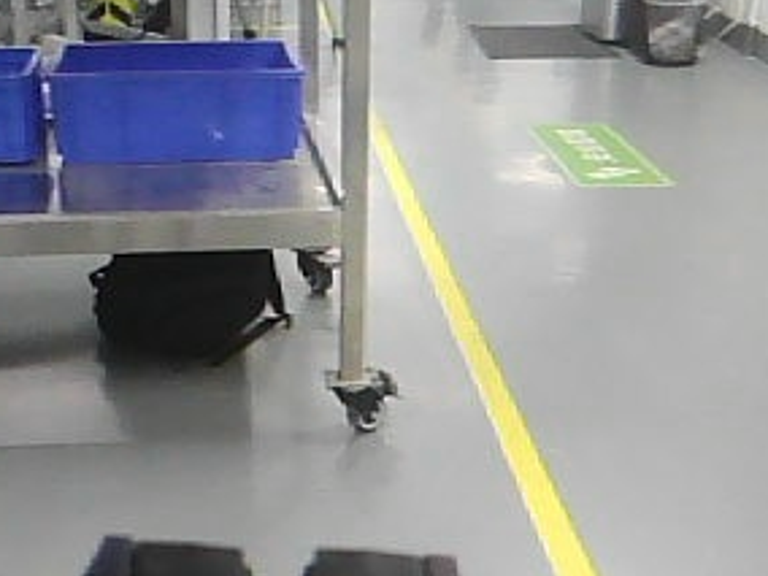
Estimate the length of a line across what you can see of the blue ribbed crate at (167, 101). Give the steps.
Physical span ≈ 43.1 cm
Edges: (52, 101), (301, 101)
Apparent span = 301 - 52 = 249 px
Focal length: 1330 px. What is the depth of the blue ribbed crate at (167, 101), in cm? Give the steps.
Depth = focal length * physical span / apparent span = 1330 * 43.1 / 249 = 230.2 cm
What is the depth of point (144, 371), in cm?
238.7
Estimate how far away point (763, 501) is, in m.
1.963
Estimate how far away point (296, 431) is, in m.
2.168
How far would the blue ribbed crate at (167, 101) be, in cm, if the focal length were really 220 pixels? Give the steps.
Depth = focal length * physical span / apparent span = 220 * 43.1 / 249 = 38.1 cm
